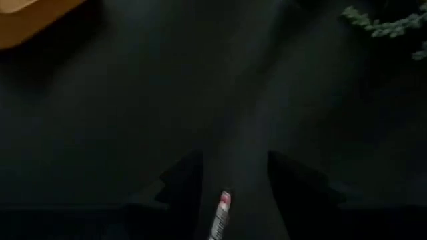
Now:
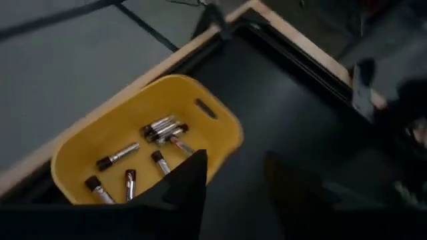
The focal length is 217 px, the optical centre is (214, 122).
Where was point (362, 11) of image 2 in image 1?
out of view
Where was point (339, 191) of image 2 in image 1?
on the gripper
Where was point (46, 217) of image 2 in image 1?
on the gripper
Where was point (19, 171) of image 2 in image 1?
out of view
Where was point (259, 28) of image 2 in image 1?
out of view
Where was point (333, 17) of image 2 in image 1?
out of view
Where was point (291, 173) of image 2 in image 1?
on the gripper
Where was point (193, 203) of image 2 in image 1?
on the gripper
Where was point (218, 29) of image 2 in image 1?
out of view
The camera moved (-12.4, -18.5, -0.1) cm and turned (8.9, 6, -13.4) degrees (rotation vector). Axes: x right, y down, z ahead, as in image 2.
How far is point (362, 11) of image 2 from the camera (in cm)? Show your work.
Match in image 1: out of view, so can't triangulate
Estimated depth ~ 260.2 cm
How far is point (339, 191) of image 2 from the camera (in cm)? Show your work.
Match in image 1: it moves with the camera, so can't triangulate
Estimated depth ~ 6.5 cm
